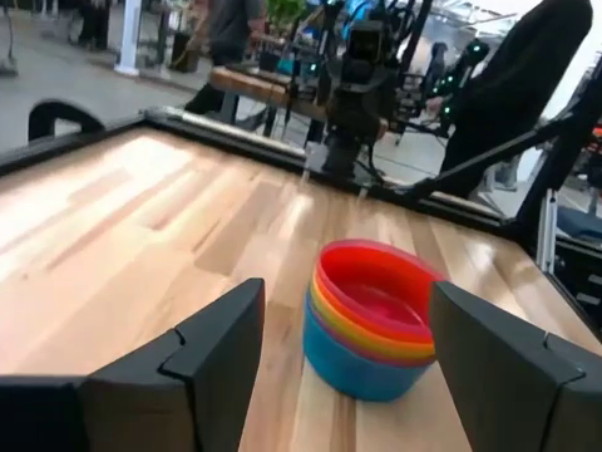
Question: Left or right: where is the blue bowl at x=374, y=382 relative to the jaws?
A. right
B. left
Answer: A

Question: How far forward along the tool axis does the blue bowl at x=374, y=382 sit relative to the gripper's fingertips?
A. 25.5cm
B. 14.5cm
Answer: B

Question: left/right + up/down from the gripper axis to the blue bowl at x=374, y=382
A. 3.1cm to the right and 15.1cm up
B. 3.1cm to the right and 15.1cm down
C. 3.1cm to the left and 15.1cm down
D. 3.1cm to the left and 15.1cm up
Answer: B

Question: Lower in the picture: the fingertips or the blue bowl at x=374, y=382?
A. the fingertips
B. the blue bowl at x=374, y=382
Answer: B

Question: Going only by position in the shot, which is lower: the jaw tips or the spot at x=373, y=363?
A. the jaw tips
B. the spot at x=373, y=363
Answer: B

